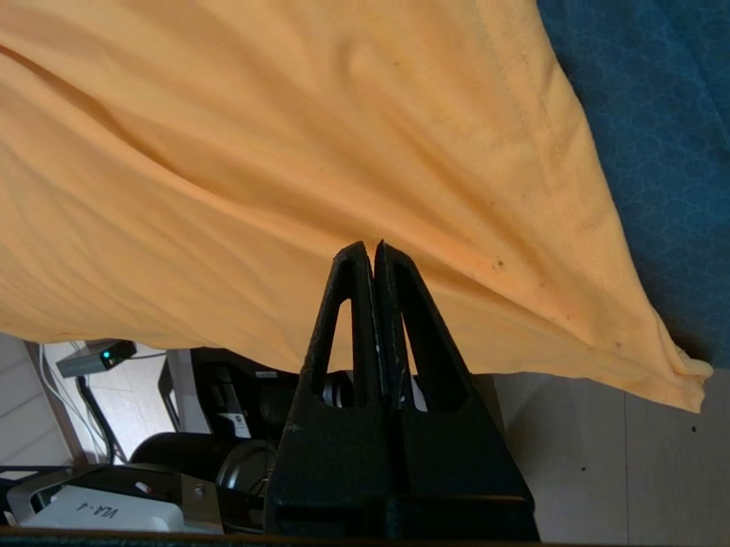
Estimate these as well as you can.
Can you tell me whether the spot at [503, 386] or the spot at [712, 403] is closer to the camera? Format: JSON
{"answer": "spot at [712, 403]"}

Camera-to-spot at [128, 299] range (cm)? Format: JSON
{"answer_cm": 32.0}

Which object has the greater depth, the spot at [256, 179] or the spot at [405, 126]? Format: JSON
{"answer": "spot at [256, 179]"}

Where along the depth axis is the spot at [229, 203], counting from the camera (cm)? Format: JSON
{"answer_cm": 23.1}

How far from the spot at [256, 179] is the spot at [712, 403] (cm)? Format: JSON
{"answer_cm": 74.2}

